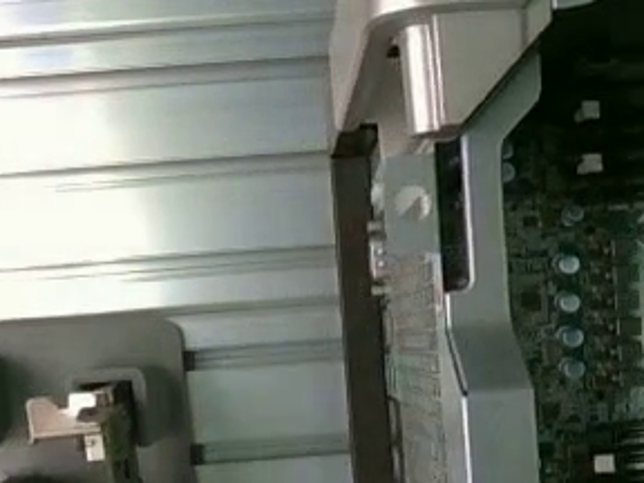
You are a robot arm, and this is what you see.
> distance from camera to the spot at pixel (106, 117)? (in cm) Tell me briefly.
It's 37 centimetres away.
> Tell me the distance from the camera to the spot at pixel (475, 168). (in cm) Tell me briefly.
The spot at pixel (475, 168) sits about 22 centimetres away.
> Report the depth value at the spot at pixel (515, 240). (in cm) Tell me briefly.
It's roughly 36 centimetres from the lens.
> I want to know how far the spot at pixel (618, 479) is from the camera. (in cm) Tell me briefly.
Its depth is about 34 centimetres.
